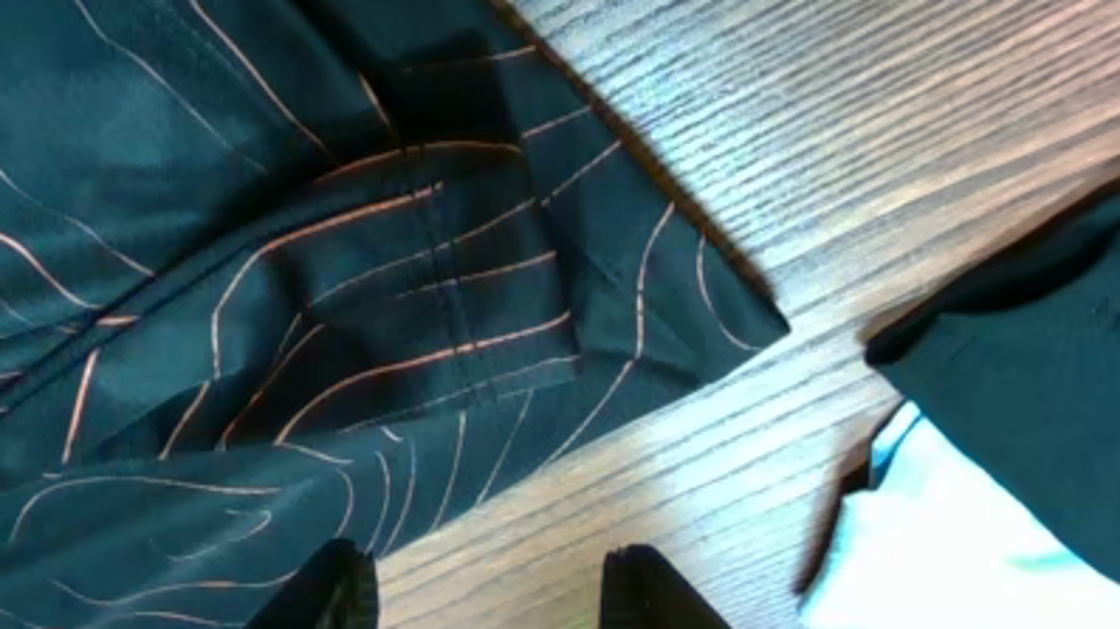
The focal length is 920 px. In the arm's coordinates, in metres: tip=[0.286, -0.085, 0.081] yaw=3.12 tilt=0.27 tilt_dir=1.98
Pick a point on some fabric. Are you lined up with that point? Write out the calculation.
Fabric: at (139, 255)
Where the gripper would land: (437, 188)
Error right in the picture ~ -0.053 m
Error up in the picture ~ -0.015 m
Picture right, in the arm's axes = (cos(yaw), sin(yaw)) = (cos(3.12), sin(3.12)) = (-1.000, 0.022)
Picture up, in the arm's axes = (-sin(yaw), cos(yaw)) = (-0.022, -1.000)
Move = error right * picture right + error up * picture up = -0.053 * (-1.000, 0.022) + (-0.015) * (-0.022, -1.000) = (0.053, 0.014) m
Target = tip + move = (0.286, -0.085) + (0.053, 0.014) = (0.339, -0.071) m
Distance to move = sqrt(0.053**2 + 0.014**2) = 0.055 m
Lined up (within 0.02 m)? 0.055 >= 0.02, so no
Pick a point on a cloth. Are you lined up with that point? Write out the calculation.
Cloth: at (1031, 599)
Where the gripper would land: (437, 188)
Error right in the picture ~ 0.174 m
Error up in the picture ~ -0.161 m
Picture right, in the arm's axes = (cos(yaw), sin(yaw)) = (cos(3.12), sin(3.12)) = (-1.000, 0.022)
Picture up, in the arm's axes = (-sin(yaw), cos(yaw)) = (-0.022, -1.000)
Move = error right * picture right + error up * picture up = 0.174 * (-1.000, 0.022) + (-0.161) * (-0.022, -1.000) = (-0.170, 0.165) m
Target = tip + move = (0.286, -0.085) + (-0.170, 0.165) = (0.116, 0.080) m
Distance to move = sqrt((-0.170)**2 + 0.165**2) = 0.237 m
Lined up (within 0.02 m)? 0.237 >= 0.02, so no
